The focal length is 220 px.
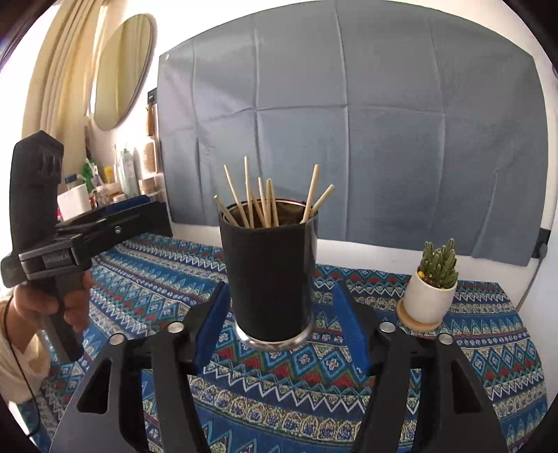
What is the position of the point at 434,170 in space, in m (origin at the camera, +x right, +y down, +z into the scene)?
(0.318, -0.127, 0.343)

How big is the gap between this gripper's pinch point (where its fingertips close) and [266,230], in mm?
70

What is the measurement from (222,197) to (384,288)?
1.505 ft

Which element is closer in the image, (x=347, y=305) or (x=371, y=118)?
(x=347, y=305)

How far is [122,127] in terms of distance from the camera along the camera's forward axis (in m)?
0.642

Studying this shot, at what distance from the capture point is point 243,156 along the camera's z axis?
0.500m

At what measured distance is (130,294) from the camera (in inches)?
12.90

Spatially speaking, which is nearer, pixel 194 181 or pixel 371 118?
pixel 371 118

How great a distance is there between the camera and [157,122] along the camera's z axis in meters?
0.570

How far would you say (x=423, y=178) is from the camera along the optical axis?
14.17 inches

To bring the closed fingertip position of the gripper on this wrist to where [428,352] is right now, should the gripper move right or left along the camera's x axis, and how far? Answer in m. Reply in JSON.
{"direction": "right", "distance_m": 0.055}

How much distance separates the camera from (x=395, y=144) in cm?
36.0

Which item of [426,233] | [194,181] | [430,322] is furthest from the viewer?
[194,181]

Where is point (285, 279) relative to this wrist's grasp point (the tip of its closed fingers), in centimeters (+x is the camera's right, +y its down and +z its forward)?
(0.6, 1.0, 8.1)

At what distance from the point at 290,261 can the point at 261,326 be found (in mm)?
98

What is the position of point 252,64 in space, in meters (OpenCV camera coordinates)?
(-0.063, -0.401, 0.397)

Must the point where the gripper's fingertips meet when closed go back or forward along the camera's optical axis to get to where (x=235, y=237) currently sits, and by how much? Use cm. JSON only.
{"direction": "forward", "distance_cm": 7.0}

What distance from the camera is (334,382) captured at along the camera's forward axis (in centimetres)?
19.0

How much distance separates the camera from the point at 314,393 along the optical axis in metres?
0.179

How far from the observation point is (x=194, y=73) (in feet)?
1.488

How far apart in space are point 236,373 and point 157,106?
2.501 ft

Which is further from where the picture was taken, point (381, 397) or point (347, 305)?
point (347, 305)

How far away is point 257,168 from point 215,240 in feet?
0.874

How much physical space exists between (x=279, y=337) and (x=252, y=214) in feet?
0.509

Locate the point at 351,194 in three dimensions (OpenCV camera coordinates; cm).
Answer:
(15.5, -8.0, 43.8)

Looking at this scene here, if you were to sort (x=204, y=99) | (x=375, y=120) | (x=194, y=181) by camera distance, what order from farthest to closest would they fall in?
(x=194, y=181) > (x=204, y=99) > (x=375, y=120)

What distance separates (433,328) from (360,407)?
16.3 cm
